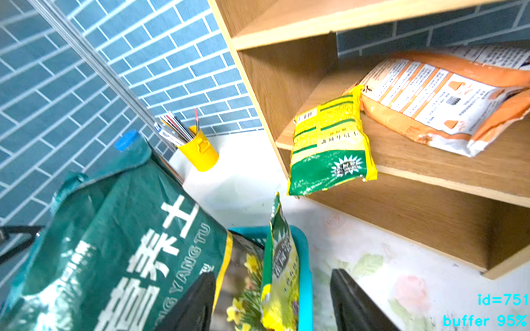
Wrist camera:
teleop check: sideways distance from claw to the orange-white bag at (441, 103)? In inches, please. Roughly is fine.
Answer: 8 right
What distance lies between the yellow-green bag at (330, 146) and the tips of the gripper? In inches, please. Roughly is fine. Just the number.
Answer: 7
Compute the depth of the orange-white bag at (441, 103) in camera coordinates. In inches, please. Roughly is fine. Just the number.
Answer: 8
